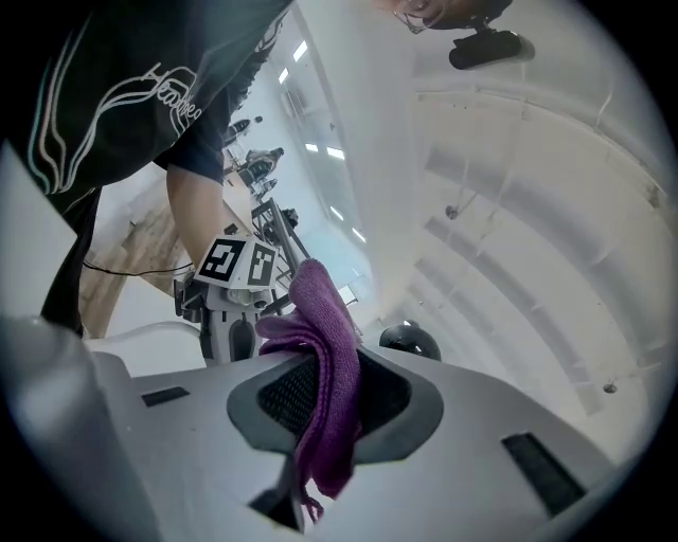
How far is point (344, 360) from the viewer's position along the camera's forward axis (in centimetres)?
8.7

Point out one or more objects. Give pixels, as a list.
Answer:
- purple cloth (324, 307)

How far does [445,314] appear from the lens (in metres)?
4.627

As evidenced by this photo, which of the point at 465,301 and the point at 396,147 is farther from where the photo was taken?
the point at 465,301

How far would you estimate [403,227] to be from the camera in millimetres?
3933

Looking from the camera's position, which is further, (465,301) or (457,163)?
(465,301)

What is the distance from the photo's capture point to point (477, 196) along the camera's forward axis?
6.849 ft

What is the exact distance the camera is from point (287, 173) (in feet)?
19.759

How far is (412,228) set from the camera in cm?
405.8

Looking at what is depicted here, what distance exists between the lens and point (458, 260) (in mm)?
3426

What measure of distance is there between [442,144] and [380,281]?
4433 millimetres

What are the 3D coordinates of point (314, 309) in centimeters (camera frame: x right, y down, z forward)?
(-1.5, 2.5, 9.2)

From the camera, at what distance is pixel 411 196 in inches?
127.00

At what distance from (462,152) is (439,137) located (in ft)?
1.592

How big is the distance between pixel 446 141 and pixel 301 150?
5703 mm

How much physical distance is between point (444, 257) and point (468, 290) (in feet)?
3.570

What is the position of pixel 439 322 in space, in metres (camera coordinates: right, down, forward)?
(3.675, 2.028, 5.154)

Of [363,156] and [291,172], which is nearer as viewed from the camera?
[363,156]
